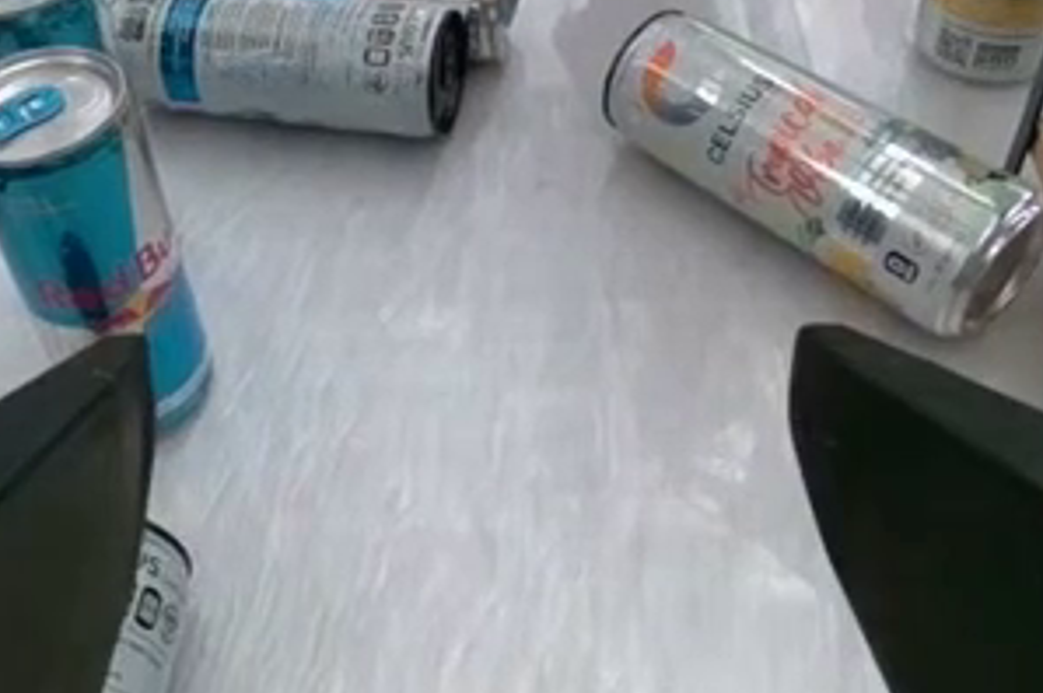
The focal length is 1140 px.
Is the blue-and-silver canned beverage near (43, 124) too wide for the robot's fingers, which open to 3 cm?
yes
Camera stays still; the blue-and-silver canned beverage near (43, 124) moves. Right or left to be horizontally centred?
right
